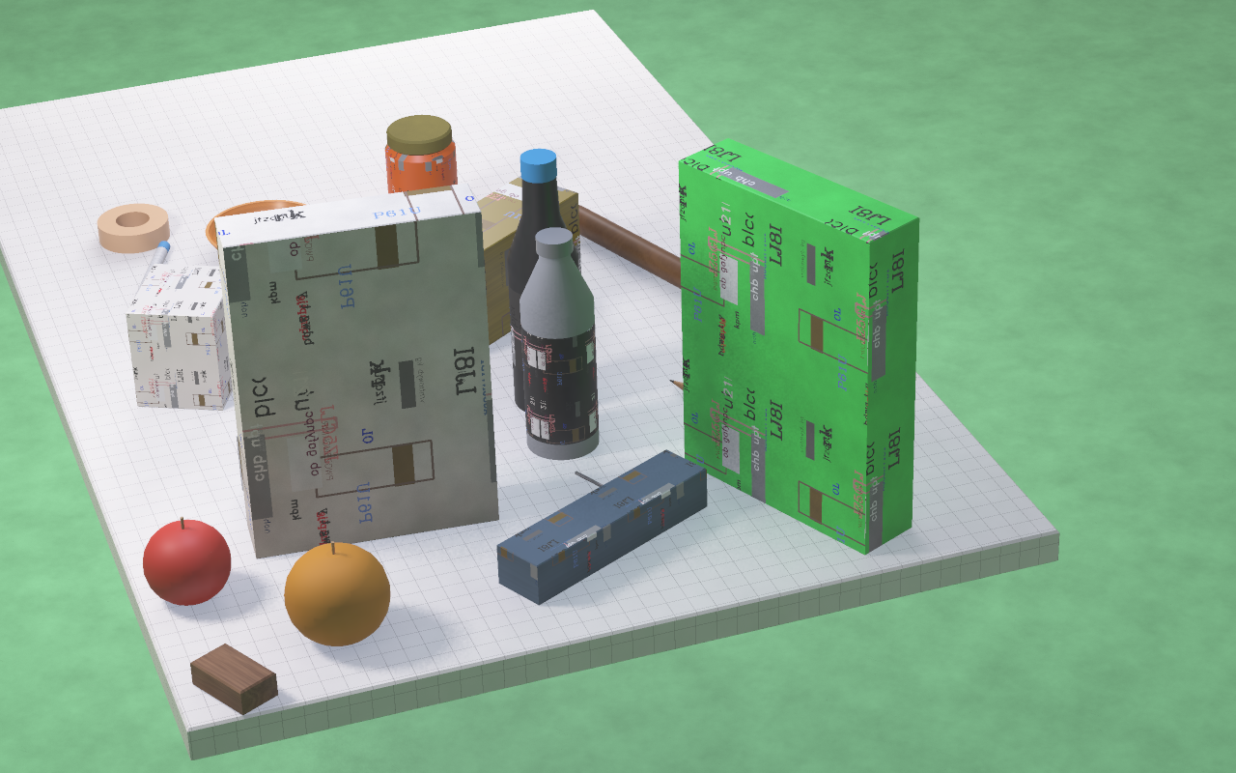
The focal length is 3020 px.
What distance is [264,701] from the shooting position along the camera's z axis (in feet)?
7.32

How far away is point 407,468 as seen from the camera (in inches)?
94.17

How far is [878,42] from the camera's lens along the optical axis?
4.72 meters

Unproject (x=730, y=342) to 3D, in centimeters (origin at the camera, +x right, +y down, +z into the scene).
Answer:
(8.9, -3.5, 240.2)

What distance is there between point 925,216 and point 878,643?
3.369 ft

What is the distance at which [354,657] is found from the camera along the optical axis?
2280 millimetres

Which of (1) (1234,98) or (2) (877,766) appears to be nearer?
(2) (877,766)

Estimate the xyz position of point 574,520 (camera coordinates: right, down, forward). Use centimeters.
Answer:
(-3.4, 10.5, 236.7)

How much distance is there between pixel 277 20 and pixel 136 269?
2.09m

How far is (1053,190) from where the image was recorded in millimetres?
4267

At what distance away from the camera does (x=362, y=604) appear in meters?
2.25

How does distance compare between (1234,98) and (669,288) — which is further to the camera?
(1234,98)

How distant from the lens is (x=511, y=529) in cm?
242.5

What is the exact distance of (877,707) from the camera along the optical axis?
323.2 cm

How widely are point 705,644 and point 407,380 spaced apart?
106.2 centimetres

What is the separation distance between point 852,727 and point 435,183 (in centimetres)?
79.2

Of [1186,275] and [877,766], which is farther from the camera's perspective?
[1186,275]

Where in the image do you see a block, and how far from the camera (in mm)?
[234,678], 2223 mm
